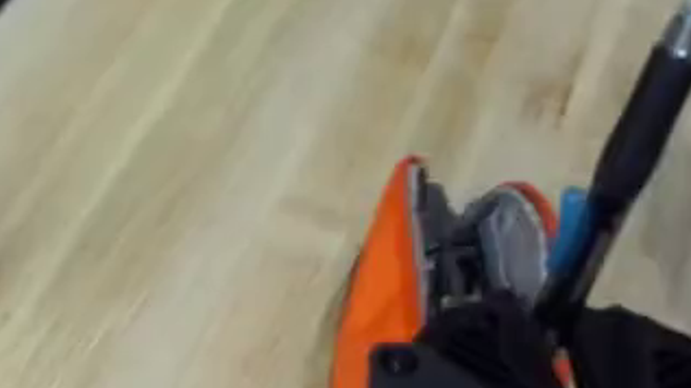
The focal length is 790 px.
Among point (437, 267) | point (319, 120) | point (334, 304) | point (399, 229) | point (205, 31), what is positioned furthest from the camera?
point (205, 31)

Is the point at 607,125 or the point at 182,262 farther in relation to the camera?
the point at 607,125

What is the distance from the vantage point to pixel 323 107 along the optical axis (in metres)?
0.49

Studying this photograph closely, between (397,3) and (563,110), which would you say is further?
(397,3)

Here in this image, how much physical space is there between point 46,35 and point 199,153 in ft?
0.45

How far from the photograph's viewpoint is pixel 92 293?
424 millimetres

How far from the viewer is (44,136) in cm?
47.7

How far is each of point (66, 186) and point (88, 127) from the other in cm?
4.2

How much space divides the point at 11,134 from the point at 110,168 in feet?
0.21

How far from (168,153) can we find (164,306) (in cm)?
9.8

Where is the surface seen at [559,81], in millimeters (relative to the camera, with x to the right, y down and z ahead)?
(135, -70, 508)

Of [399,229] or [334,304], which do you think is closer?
[399,229]

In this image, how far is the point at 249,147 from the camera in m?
0.48

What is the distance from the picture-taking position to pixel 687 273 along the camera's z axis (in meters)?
0.44

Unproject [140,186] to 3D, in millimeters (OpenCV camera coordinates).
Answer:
(-118, -4, 460)

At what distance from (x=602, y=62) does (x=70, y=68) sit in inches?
13.27

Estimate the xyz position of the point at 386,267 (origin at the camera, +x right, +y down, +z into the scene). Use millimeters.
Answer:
(18, 31, 338)

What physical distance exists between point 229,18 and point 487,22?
169 mm

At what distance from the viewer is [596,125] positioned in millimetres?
491

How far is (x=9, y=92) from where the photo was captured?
19.42 inches

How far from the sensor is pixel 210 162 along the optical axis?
1.541 feet

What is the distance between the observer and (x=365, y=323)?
33.5 cm

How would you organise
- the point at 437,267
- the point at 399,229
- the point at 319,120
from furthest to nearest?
the point at 319,120 → the point at 437,267 → the point at 399,229
